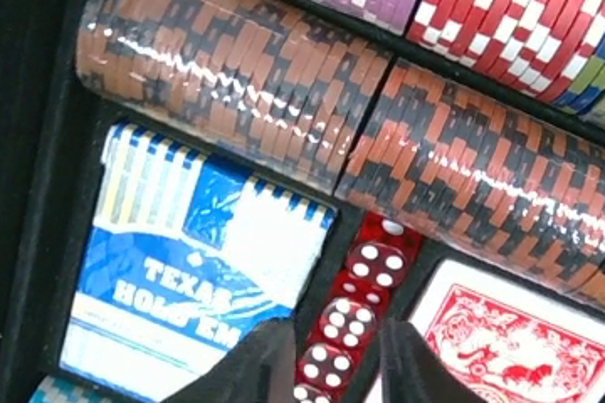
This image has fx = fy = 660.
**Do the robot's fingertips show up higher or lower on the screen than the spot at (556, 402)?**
Higher

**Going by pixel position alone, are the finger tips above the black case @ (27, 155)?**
No

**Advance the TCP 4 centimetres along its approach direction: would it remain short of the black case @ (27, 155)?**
Yes

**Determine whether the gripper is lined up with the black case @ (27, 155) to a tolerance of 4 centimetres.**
No

